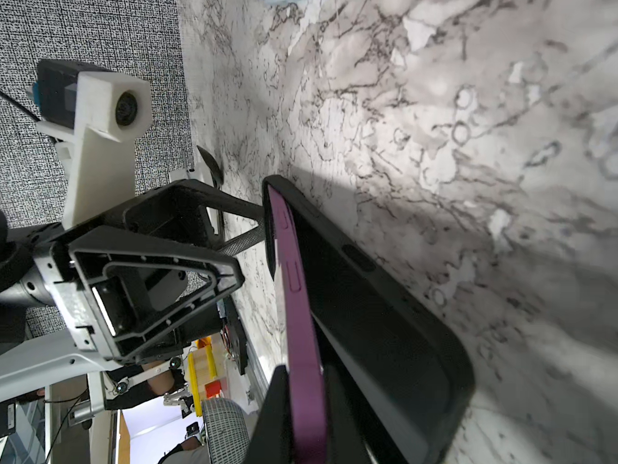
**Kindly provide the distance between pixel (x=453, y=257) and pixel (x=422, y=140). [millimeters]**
34 millimeters.

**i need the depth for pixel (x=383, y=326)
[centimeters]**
11.2 centimeters.

